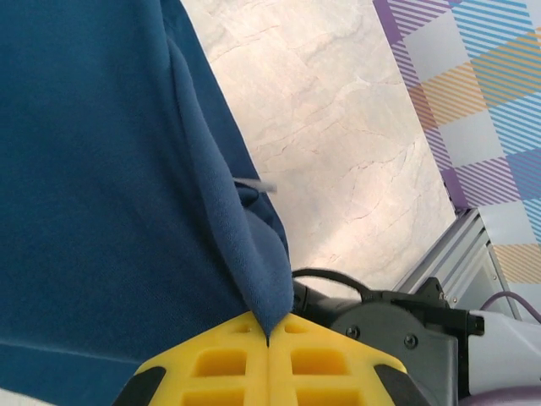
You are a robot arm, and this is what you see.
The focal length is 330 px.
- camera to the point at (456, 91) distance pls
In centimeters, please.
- Approximately 57.8 centimeters.
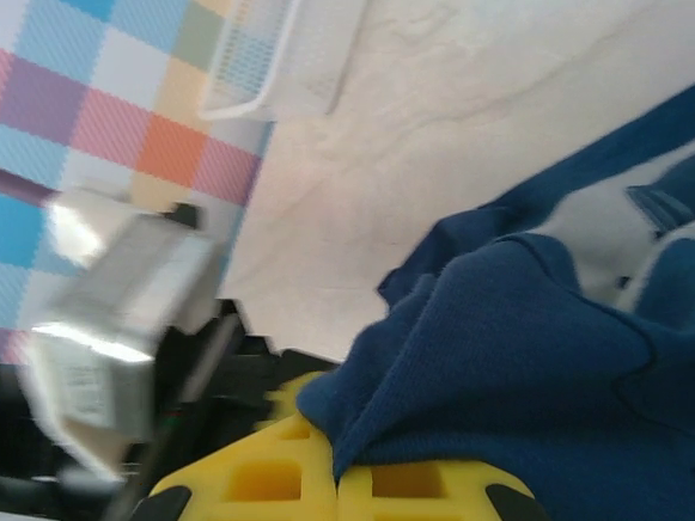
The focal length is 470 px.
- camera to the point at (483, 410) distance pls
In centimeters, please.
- Approximately 8.2 centimeters.
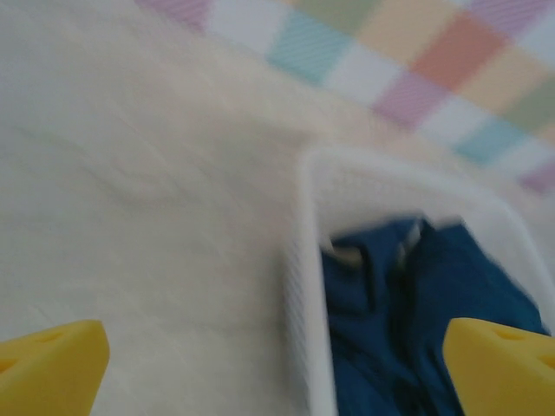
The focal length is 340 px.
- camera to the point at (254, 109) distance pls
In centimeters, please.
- Approximately 39.9 centimeters.
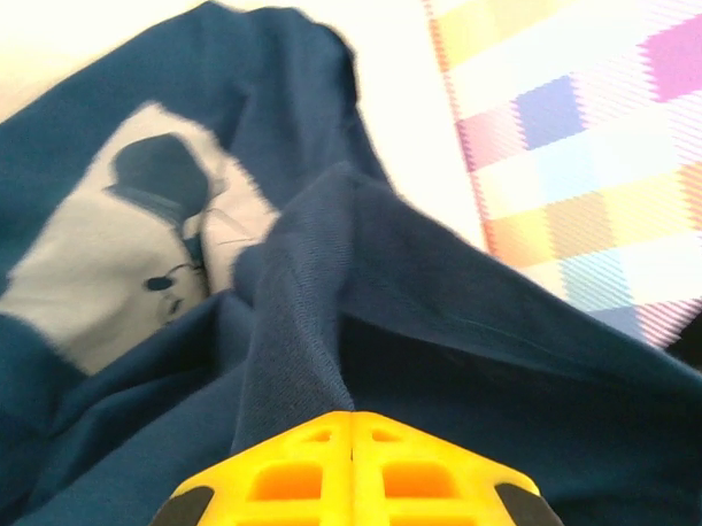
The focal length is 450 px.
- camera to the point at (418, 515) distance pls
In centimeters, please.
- Approximately 5.8 centimeters.
